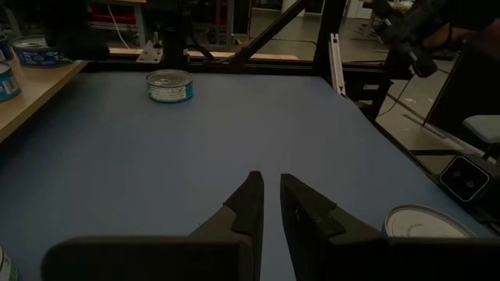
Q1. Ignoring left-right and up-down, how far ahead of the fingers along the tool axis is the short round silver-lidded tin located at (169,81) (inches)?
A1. approximately 14.4 in

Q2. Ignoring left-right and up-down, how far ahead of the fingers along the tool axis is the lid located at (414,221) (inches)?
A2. approximately 4.1 in

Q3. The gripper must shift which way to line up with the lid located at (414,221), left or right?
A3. right

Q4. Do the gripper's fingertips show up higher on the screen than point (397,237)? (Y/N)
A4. Y

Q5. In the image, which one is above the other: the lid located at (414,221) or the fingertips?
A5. the fingertips

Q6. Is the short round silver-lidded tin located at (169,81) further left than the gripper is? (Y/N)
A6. Y

